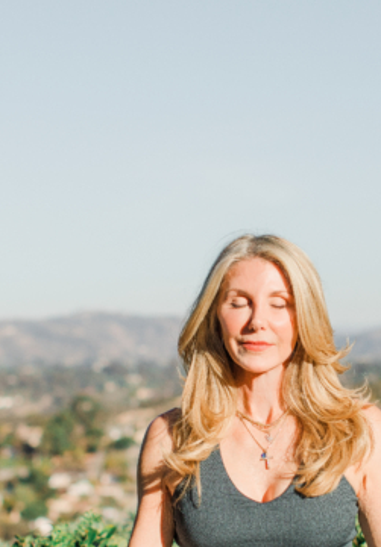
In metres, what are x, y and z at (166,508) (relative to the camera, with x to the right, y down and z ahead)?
(-0.08, 0.79, 2.89)

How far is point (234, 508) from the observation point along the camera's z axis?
8.81ft

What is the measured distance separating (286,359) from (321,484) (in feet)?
1.63

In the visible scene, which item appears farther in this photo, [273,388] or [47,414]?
[47,414]

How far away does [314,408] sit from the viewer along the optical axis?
2.90 meters

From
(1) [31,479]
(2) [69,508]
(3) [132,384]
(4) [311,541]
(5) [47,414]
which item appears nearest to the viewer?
(4) [311,541]

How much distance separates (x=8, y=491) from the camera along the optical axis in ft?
107

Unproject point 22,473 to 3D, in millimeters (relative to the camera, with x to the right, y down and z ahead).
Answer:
(-6829, 8127, 35429)

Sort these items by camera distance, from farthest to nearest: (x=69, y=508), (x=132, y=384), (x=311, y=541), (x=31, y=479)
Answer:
(x=132, y=384) → (x=31, y=479) → (x=69, y=508) → (x=311, y=541)

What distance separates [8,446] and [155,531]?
42274 millimetres

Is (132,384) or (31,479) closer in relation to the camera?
(31,479)

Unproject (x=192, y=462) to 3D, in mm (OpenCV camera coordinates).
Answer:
(4, 611, 2791)

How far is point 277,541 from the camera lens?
8.64ft

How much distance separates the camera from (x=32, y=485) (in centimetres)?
3241

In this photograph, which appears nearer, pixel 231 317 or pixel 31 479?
pixel 231 317

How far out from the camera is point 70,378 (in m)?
63.8

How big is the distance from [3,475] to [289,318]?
3552cm

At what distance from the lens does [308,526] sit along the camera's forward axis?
263 centimetres

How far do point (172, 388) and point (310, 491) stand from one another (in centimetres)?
5253

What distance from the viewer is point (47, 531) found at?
400 cm

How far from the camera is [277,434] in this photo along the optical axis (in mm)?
2929

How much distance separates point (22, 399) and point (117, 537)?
170 ft

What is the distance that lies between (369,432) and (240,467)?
1.45ft
